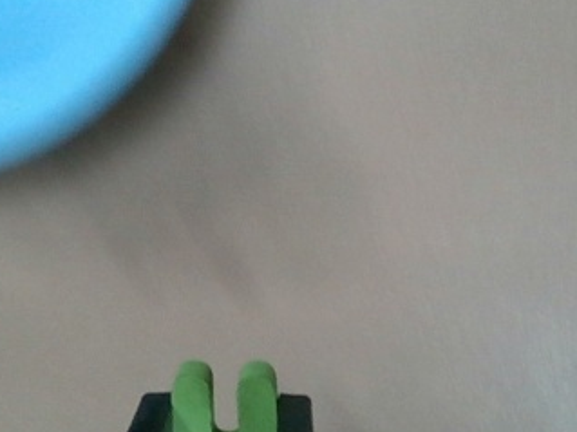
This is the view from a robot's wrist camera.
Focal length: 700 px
(1) Say whether the spot at pixel column 114, row 382 is located less than 10 centimetres from the camera that shot this. Return a boolean.
Solution: false
(2) How far back from the lens is the spot at pixel column 18, row 127?
Solution: about 20.5 centimetres
(3) Need depth of the spot at pixel column 438, row 257 from the camera.
Solution: about 21.7 centimetres
(4) Check whether the distance from the camera to the spot at pixel column 105, row 223 is below 10 centimetres. Return a boolean.
Solution: false
